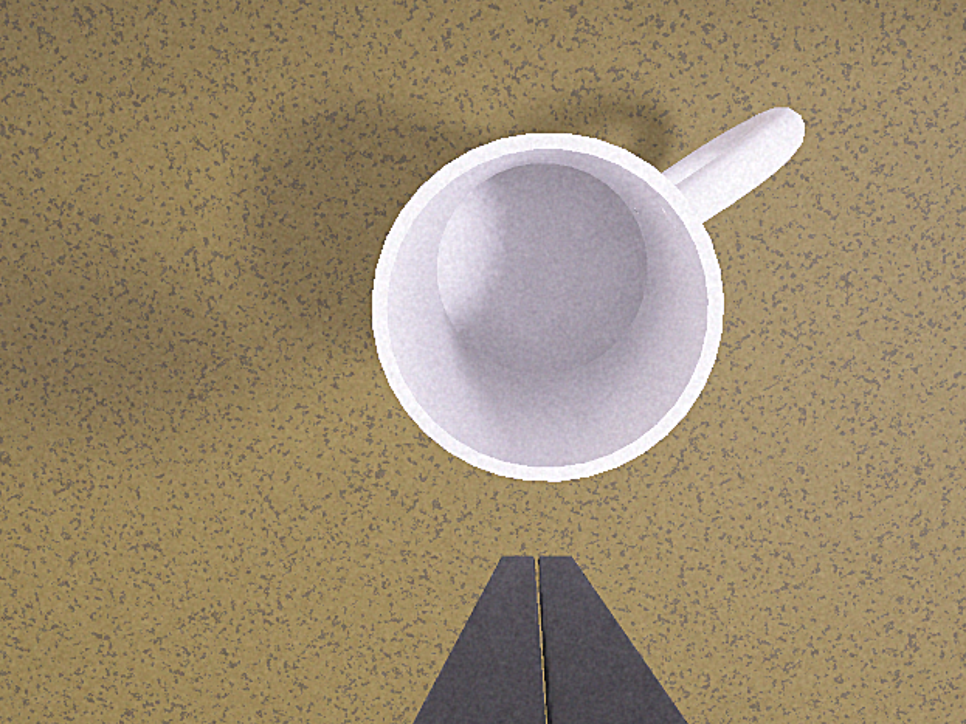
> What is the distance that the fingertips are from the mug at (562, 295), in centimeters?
The fingertips are 12.7 centimeters from the mug at (562, 295).
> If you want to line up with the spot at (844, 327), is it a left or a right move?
The spot at (844, 327)? right.
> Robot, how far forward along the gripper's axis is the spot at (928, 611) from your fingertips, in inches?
Estimated 4.7 inches.
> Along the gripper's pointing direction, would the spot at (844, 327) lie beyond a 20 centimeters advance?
No.
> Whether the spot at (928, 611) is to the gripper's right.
Yes.
